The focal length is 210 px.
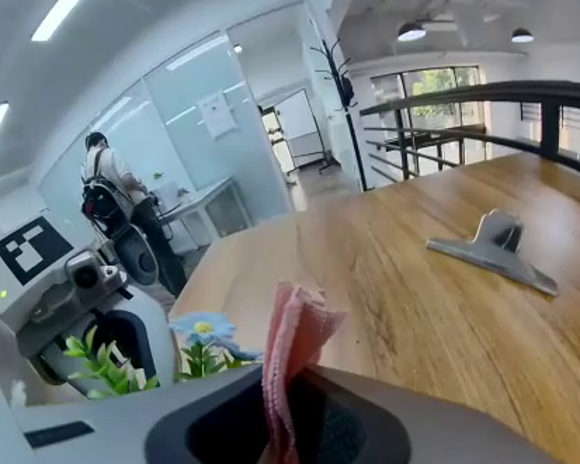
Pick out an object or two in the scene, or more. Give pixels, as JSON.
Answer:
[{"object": "flowers", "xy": [204, 336]}]

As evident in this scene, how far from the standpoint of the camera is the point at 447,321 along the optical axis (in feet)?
0.583

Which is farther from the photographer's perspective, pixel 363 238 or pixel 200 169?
pixel 200 169

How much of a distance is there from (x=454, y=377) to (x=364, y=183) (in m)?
2.367

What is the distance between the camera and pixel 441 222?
1.053 ft

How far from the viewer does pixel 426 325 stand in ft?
0.603

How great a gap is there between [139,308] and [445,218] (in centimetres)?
44.1

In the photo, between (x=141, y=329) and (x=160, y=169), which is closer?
(x=141, y=329)

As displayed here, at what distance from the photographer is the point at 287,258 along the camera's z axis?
394mm

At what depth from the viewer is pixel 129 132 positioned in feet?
7.494

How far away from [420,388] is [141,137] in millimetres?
3256

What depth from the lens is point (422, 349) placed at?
0.539ft

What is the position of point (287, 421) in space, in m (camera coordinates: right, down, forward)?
(-0.001, 0.089, 0.078)

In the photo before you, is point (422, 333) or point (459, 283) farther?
point (459, 283)

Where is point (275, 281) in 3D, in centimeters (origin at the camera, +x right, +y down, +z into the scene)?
(-2.3, 8.2, 34.2)

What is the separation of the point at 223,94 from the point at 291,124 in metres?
2.134

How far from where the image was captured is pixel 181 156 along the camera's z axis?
243.9cm

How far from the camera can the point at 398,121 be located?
1586mm
